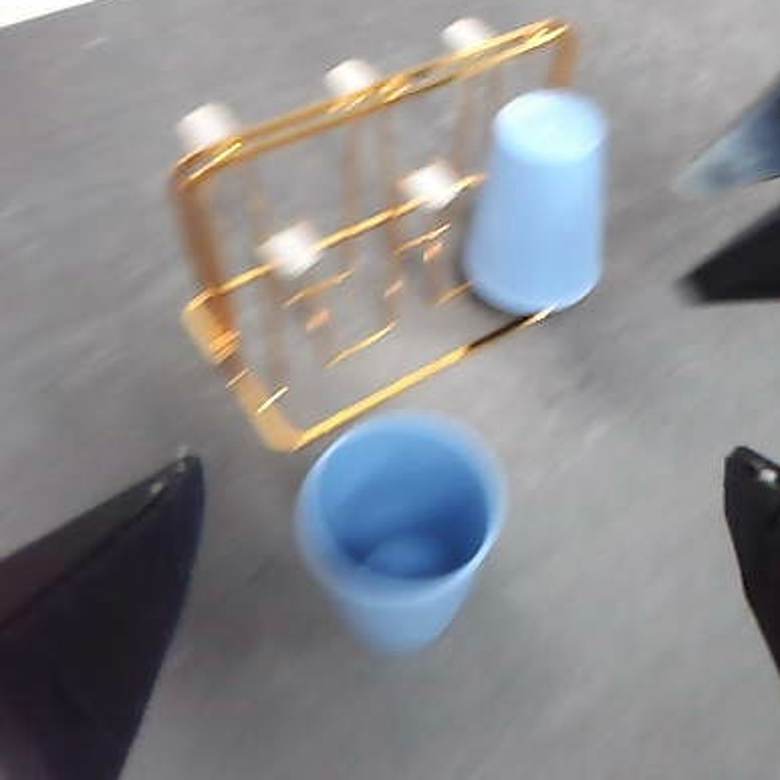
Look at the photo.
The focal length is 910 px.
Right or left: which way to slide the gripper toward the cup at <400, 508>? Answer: Left.
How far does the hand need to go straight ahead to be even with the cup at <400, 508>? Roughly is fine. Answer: 271 mm.
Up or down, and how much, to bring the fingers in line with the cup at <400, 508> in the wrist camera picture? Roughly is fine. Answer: 184 mm down.
